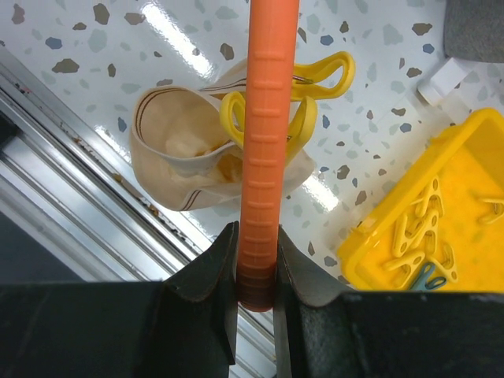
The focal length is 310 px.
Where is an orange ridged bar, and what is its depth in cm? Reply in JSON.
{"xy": [273, 17], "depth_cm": 8.3}
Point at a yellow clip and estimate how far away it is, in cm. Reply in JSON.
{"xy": [305, 118], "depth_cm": 12.5}
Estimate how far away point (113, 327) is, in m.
0.031
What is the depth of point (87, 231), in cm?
34.1
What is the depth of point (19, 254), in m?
0.331
